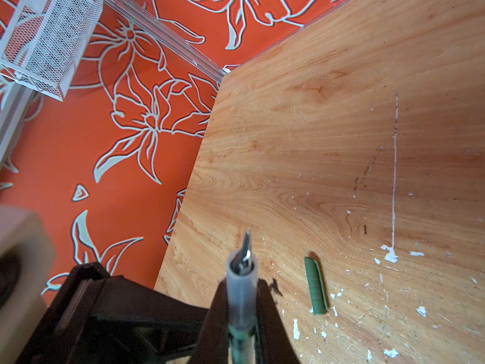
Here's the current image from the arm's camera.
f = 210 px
Prompt: Which way should the end effector shift to line up with the dark green pen cap at pixel <313, 267>, left or right?
Response: Right.

Prompt: Robot self-check: advance 19 cm in gripper direction; still short of the dark green pen cap at pixel <313, 267>? Yes or no?
Response: No.

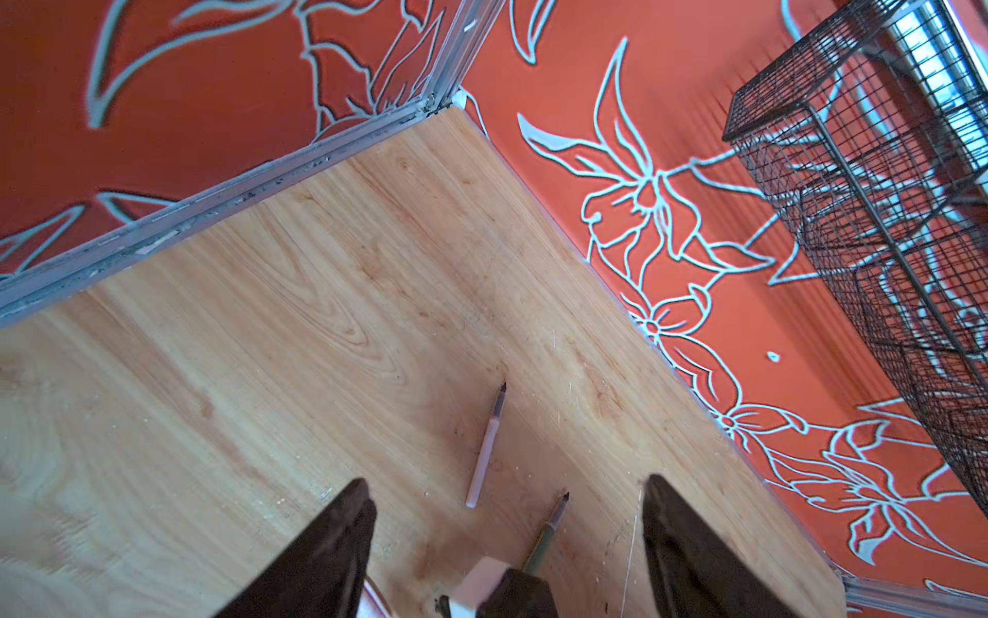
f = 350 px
Prompt: Robot self-check: advance 40 cm in gripper direction; still short of the pale pink pen at pixel <502, 393>? Yes or no?
Response: No.

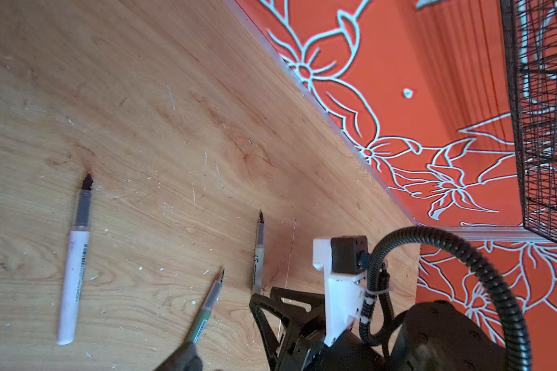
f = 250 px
Prompt: Robot self-check: advance 31 cm in gripper direction; still short of the light green pen at pixel <201, 320>? Yes or no?
Response: No.

